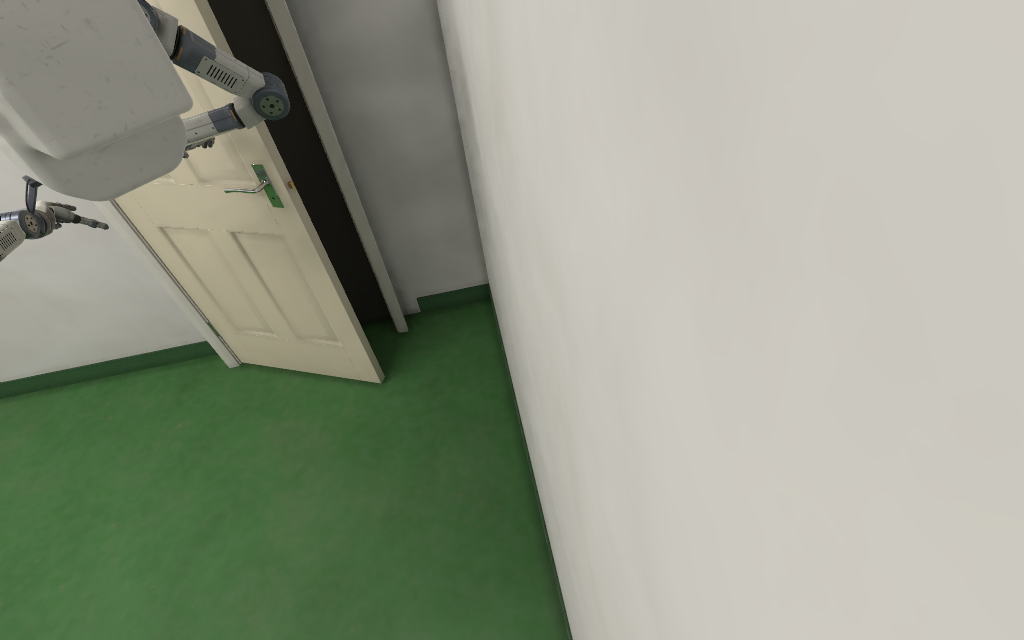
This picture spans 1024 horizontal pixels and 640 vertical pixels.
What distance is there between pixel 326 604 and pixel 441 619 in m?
0.39

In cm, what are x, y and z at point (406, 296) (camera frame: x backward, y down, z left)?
(-242.5, -11.9, 53.6)

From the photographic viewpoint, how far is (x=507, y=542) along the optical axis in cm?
162.9

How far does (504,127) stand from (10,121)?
0.78 meters

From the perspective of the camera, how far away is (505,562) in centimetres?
158.4

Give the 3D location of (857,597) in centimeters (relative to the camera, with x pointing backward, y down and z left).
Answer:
(-8.8, 5.1, -6.3)

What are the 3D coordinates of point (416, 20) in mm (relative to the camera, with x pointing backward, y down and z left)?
(-1624, -1019, 325)

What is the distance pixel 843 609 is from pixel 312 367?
2371 millimetres

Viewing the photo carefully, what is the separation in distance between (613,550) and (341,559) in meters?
1.60

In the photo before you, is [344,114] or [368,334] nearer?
[344,114]

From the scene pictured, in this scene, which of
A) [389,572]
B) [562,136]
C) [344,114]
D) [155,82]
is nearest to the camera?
[562,136]

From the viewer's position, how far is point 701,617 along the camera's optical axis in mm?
179

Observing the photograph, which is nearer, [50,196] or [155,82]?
[155,82]

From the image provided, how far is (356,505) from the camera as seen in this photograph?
5.851ft

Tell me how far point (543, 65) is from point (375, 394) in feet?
6.75

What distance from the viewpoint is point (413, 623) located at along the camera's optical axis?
1.49 meters

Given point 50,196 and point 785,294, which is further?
point 50,196

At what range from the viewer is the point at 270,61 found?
162.0 centimetres

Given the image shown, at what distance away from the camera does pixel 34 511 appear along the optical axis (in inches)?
75.38

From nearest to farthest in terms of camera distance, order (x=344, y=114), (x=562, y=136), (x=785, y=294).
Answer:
(x=785, y=294)
(x=562, y=136)
(x=344, y=114)

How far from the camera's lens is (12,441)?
7.174 ft

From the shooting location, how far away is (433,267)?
2.33m

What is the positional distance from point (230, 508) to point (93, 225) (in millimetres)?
1165
